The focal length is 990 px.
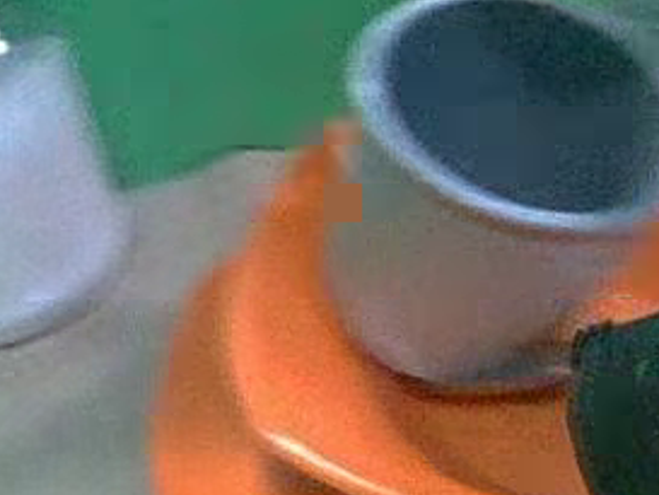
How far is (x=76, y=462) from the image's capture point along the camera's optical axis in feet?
1.00

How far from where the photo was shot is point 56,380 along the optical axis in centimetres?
33.7

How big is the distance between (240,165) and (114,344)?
0.12 meters

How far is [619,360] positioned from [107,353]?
0.897 ft

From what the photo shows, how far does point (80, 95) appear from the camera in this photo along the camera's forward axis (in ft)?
1.22

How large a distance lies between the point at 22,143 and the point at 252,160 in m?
0.13

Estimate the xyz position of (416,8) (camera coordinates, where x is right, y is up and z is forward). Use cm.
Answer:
(2.1, 6.1, 26.0)

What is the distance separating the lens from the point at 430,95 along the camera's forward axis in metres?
0.28

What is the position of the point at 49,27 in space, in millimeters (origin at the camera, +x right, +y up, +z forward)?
(-105, 83, 361)

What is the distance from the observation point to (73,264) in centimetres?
35.9

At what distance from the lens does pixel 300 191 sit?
296mm

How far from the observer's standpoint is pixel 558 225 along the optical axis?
8.68 inches

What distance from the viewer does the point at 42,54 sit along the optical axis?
0.34 metres

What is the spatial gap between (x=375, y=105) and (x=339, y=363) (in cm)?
7.4

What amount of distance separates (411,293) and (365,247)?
0.02 meters

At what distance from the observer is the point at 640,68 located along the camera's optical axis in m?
0.26

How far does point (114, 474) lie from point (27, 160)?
0.11 metres

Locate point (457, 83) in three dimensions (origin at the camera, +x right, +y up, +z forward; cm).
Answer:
(3.4, 4.5, 28.0)
